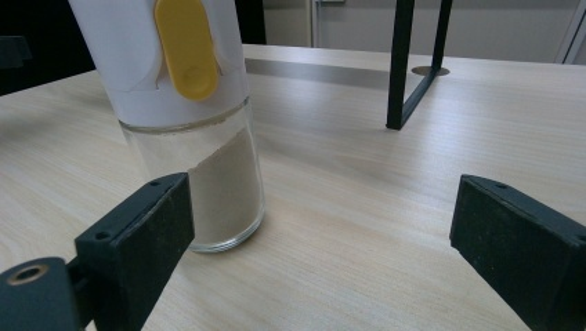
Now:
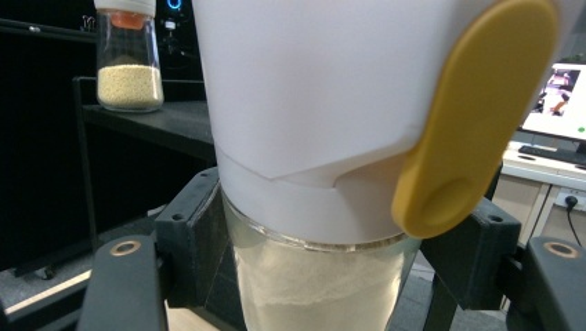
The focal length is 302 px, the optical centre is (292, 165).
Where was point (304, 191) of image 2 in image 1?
moved
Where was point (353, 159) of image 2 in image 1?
moved
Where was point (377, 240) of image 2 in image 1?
moved
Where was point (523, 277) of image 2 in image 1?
on the gripper
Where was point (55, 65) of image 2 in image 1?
out of view
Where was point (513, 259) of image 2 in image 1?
on the gripper
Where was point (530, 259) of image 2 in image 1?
on the gripper
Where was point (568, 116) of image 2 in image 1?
out of view
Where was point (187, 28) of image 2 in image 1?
out of view
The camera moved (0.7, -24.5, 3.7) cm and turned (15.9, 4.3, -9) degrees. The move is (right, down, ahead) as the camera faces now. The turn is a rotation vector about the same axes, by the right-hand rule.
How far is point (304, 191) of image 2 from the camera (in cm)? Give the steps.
Same point in image 1: it moved, so can't triangulate
Estimated depth ≈ 5.8 cm
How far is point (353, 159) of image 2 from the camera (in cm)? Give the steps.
Same point in image 1: it moved, so can't triangulate
Estimated depth ≈ 5.0 cm
